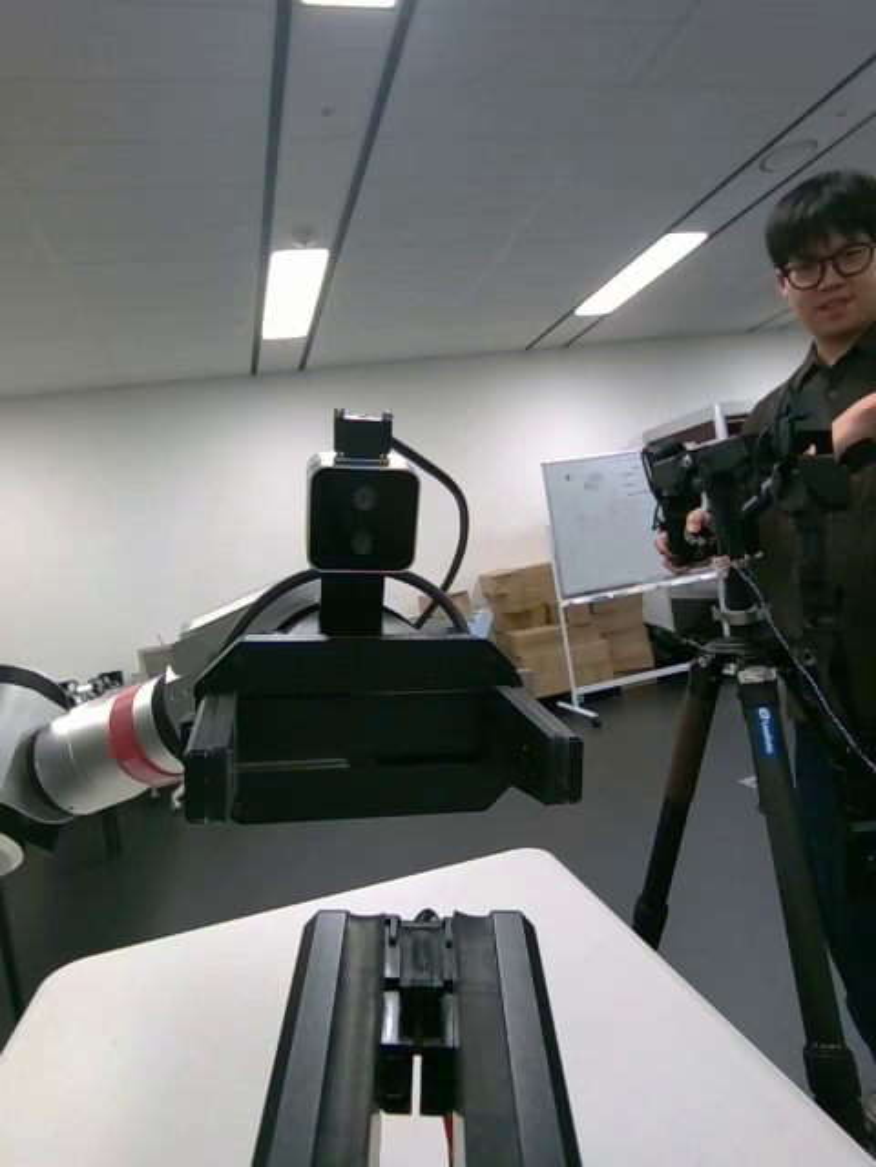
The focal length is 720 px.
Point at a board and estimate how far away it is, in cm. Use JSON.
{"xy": [601, 524], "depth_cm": 479.6}
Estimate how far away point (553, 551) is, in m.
4.765
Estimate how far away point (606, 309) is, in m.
5.008
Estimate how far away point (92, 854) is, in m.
3.543
